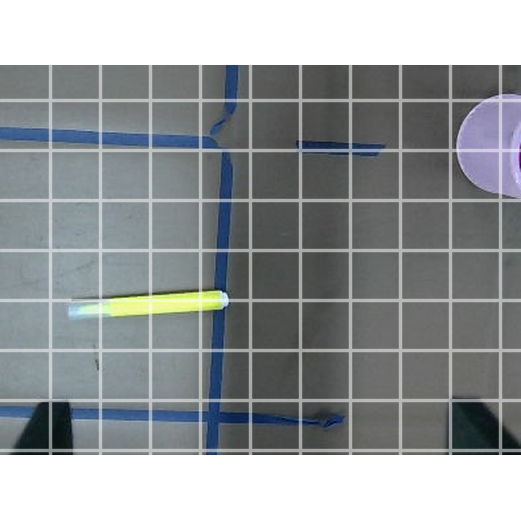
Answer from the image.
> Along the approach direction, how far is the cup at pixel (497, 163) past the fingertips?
28.5 centimetres
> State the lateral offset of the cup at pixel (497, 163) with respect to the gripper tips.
19.1 centimetres to the right
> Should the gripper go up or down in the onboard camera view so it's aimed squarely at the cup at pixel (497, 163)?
up
